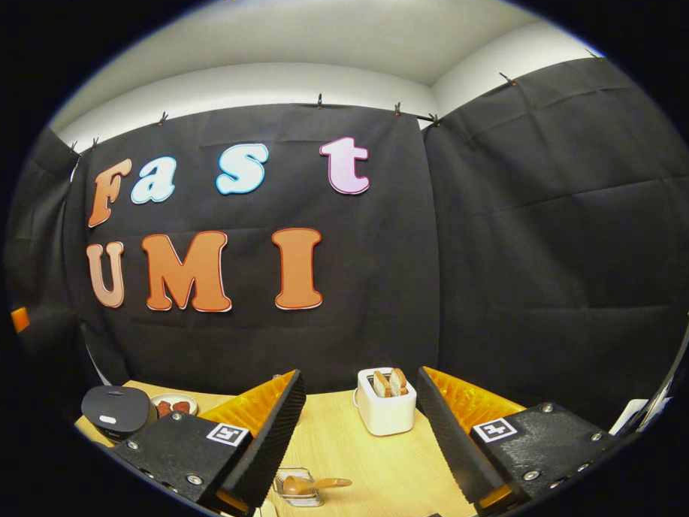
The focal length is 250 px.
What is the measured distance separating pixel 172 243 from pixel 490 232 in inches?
42.49

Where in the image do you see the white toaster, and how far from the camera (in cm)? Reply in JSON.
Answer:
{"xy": [387, 401], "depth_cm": 44.3}

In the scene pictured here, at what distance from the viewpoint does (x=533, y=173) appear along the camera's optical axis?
0.51m

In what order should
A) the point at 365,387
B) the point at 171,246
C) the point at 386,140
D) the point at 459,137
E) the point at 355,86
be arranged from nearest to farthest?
1. the point at 365,387
2. the point at 171,246
3. the point at 459,137
4. the point at 386,140
5. the point at 355,86

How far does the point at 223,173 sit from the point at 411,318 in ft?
3.06

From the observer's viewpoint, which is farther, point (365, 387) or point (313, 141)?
point (313, 141)

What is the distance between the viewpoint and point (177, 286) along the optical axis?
0.68 meters

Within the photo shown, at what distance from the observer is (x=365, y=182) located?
2.798ft

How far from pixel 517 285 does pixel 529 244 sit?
14.6 cm

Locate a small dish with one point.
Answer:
(171,401)

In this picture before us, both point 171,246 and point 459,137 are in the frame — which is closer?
point 171,246

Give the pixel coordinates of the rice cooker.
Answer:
(115, 412)

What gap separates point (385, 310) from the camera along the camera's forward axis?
0.85 metres

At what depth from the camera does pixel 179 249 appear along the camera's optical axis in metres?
0.69

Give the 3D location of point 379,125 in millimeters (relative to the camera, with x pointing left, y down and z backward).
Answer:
(-138, -650, -882)

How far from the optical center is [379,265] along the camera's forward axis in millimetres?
848

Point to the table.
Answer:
(370,470)

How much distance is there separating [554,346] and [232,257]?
1.04 meters

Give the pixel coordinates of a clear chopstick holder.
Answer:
(309, 500)

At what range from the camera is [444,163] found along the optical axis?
33.90 inches

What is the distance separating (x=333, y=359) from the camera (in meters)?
0.80

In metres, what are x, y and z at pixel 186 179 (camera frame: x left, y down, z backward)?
(0.586, -0.332, -0.701)
